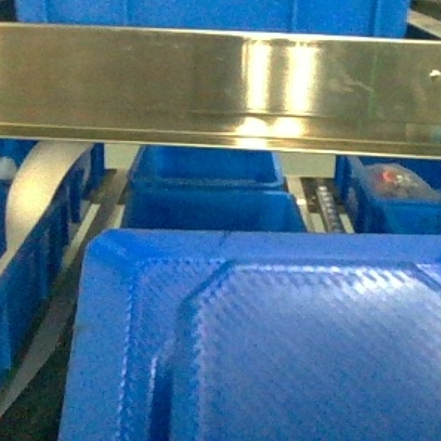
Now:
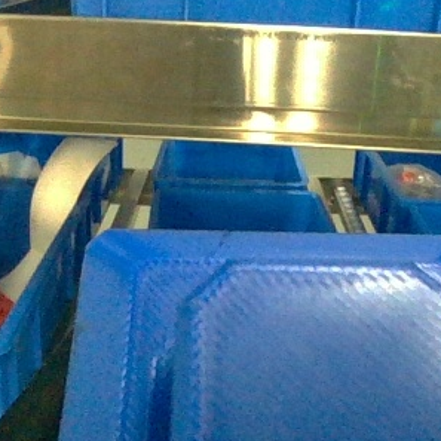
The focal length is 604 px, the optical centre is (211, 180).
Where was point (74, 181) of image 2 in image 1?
[49, 182]
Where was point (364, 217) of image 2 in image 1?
[344, 216]
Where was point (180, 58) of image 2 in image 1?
[120, 63]
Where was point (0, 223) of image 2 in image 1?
out of view
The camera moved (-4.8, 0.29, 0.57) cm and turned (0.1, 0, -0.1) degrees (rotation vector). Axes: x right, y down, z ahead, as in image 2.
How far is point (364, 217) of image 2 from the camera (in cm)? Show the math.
In image 1: (344, 216)
Lens distortion: small
With the camera's turn undone = (344, 216) rotated by (-0.1, 0, 0.1) degrees = (344, 217)
Parallax in x = 344 - 364 = -20 px
Pixels from centre = 344 - 211 = 133 px
Depth = (focal length * move right - pixels from centre * move ahead) / parallax = (604 * (-4.8) - 133 * 0.57) / (-20) = (-2899.2 - 75.81) / (-20) = -2975.01 / (-20) = 148.8 cm
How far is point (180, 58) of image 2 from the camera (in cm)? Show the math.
In image 1: (120, 63)
Lens distortion: small
With the camera's turn undone = (120, 63) rotated by (-0.1, 0, 0.1) degrees = (120, 64)
Parallax in x = 120 - 180 = -60 px
Pixels from centre = 120 - 211 = -91 px
Depth = (focal length * move right - pixels from centre * move ahead) / parallax = (604 * (-4.8) - (-91) * 0.57) / (-60) = (-2899.2 - (-51.87)) / (-60) = -2847.33 / (-60) = 47.5 cm
